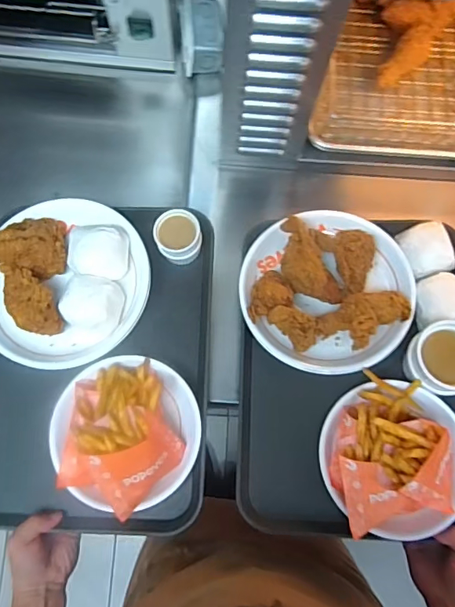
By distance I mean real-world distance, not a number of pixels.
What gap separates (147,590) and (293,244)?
43.6cm

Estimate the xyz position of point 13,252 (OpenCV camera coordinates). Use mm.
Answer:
(-258, -61, 586)

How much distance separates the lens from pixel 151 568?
590 millimetres

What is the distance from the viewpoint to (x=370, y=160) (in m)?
0.727

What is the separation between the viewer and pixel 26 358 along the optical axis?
1.964 ft

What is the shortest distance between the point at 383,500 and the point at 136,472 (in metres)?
0.269

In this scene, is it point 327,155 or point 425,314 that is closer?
point 425,314

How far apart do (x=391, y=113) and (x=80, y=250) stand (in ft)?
1.582

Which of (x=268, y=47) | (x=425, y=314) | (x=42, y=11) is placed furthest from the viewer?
(x=42, y=11)

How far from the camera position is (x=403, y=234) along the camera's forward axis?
2.141 ft

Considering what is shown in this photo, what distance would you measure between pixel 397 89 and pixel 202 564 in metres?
0.694

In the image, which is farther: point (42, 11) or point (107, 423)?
point (42, 11)

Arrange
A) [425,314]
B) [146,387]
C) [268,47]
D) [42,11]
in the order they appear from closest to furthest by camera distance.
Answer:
1. [268,47]
2. [146,387]
3. [425,314]
4. [42,11]

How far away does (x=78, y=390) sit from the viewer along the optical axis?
572mm

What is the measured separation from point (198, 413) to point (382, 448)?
0.210 metres

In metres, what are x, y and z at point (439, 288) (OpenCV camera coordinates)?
(0.265, -0.018, 0.608)

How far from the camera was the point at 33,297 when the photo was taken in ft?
1.886

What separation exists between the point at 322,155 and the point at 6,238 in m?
0.447

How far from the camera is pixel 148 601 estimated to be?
518 mm

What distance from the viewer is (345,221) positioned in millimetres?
665

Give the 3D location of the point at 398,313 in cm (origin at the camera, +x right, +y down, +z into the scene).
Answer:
(20.6, 1.2, 58.7)

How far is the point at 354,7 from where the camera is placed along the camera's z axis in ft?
2.453
